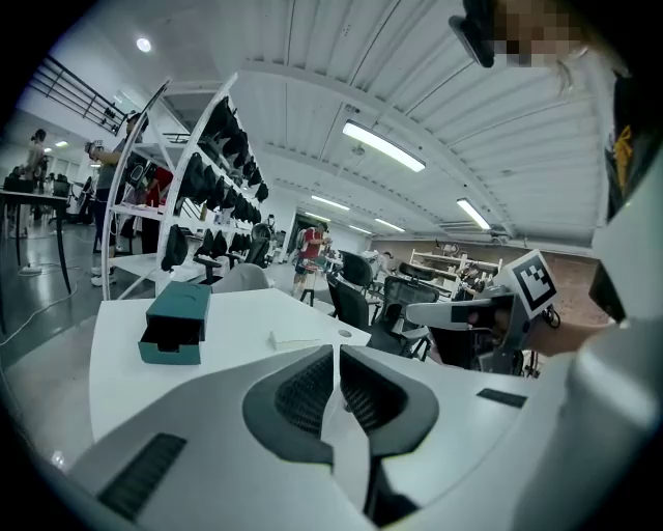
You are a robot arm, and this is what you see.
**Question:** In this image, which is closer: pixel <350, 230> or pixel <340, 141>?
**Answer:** pixel <340, 141>

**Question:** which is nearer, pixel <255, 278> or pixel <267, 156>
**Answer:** pixel <255, 278>

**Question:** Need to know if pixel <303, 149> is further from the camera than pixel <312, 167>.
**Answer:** no

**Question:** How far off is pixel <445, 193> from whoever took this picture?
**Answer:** approx. 2.75 meters

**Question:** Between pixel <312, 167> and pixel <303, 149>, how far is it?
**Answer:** approx. 0.48 meters

